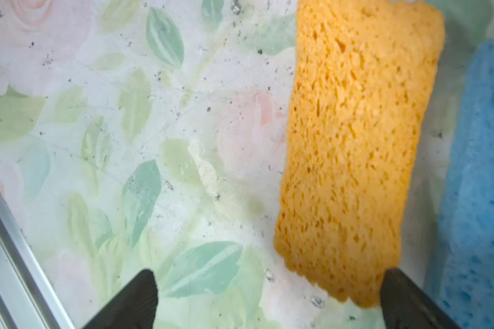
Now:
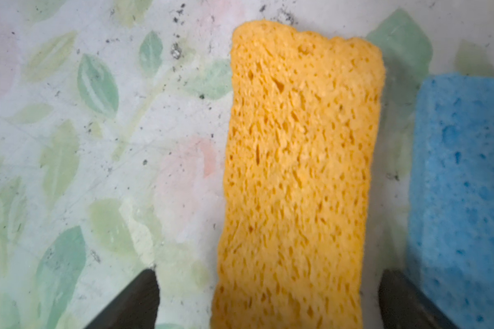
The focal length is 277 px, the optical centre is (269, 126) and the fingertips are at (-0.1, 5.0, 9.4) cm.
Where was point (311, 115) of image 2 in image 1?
[369, 75]
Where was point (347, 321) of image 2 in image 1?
[387, 247]
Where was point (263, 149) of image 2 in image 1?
[323, 103]
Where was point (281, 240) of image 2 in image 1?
[334, 181]
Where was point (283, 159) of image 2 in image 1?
[341, 112]
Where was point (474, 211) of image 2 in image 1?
out of view
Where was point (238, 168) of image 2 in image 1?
[301, 118]
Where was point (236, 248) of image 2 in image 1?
[296, 184]
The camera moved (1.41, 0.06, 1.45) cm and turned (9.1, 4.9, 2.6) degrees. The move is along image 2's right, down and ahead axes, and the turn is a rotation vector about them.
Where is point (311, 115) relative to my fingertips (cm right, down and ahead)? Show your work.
In image 1: (369, 75)
Lens distortion: small
With the camera's turn undone = (369, 75) rotated by (-9.1, -4.9, -2.6) degrees = (340, 117)
Parallax in x = 340 - 311 = 29 px
Pixels from centre = 340 - 269 = 71 px
Depth = (focal length * move right - pixels from centre * move ahead) / parallax = (277 * 1.41 - 71 * 1.45) / 29 = (390.57 - 102.95) / 29 = 287.62 / 29 = 9.9 cm
Right of the camera = (x - centre x) * depth / focal length = (311 - 269) * 9.9 / 277 = 1.5 cm
Down from the camera = (y - centre y) * depth / focal length = (115 - 126) * 9.9 / 277 = -0.4 cm
Offset = (right, down, depth) - fingertips = (1.5, -0.4, 9.9) - (-0.1, 5.0, 9.4) = (1.6, -5.4, 0.5) cm
Would closing now pinch that exact spot? no
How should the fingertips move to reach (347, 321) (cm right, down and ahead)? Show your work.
In image 1: (387, 247)
Lens distortion: small
With the camera's turn undone = (387, 247) rotated by (-9.1, -4.9, -2.6) degrees = (375, 293)
Parallax in x = 375 - 347 = 28 px
Pixels from centre = 375 - 269 = 106 px
Depth = (focal length * move right - pixels from centre * move ahead) / parallax = (277 * 1.41 - 106 * 1.45) / 28 = (390.57 - 153.7) / 28 = 236.87 / 28 = 8.5 cm
Right of the camera: about 2.4 cm
Down from the camera: about 5.6 cm
Offset = (right, down, depth) - fingertips = (2.4, 5.6, 8.5) - (-0.1, 5.0, 9.4) = (2.5, 0.6, -0.9) cm
Would closing now pinch that exact spot? maybe
